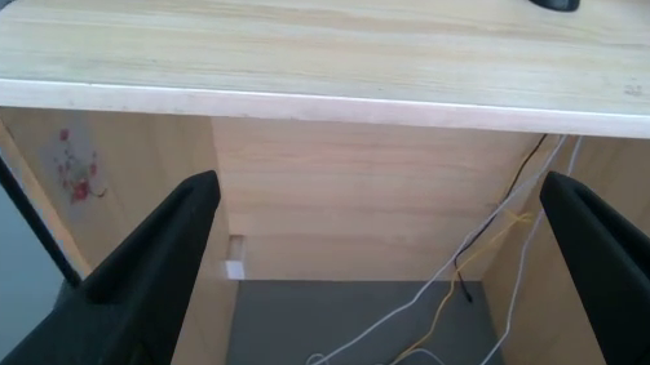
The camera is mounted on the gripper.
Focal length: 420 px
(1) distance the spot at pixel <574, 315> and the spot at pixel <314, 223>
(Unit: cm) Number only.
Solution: 63.6
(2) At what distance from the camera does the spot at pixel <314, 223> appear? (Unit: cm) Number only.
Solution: 112.8
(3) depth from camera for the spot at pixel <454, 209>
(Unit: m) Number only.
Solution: 1.101
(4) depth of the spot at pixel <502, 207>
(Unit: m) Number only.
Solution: 1.082
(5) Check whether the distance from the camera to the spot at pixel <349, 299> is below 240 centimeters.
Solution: Yes
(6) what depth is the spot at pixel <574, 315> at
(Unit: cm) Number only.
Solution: 87.4
